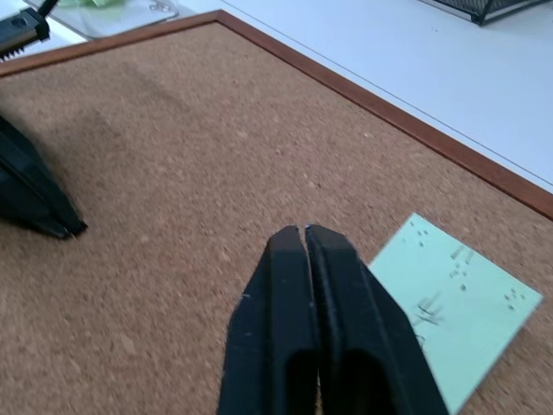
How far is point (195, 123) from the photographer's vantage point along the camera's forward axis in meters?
0.214

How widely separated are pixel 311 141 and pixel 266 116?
35 mm

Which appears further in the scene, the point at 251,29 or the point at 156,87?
the point at 251,29

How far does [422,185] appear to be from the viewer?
195mm

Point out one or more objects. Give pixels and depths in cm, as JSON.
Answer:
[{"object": "green note", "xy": [458, 301], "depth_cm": 13.4}]

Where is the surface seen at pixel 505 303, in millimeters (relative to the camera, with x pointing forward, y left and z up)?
(132, -82, -34)

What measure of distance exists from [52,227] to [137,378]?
74 millimetres

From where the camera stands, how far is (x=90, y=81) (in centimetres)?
23.7

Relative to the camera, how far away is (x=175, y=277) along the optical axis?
0.477 ft

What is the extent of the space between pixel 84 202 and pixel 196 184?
2.07 inches

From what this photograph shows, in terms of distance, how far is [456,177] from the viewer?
20.2 centimetres

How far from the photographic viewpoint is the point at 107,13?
0.329 metres

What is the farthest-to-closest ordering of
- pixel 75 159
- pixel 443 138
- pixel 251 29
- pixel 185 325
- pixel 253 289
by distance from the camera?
pixel 251 29
pixel 443 138
pixel 75 159
pixel 185 325
pixel 253 289

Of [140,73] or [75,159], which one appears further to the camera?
[140,73]

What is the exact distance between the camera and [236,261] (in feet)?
0.501

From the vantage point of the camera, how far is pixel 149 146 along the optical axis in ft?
0.648

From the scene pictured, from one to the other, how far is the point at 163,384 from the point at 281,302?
76 millimetres

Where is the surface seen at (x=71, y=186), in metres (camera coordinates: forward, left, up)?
(0.173, 0.099, 0.010)
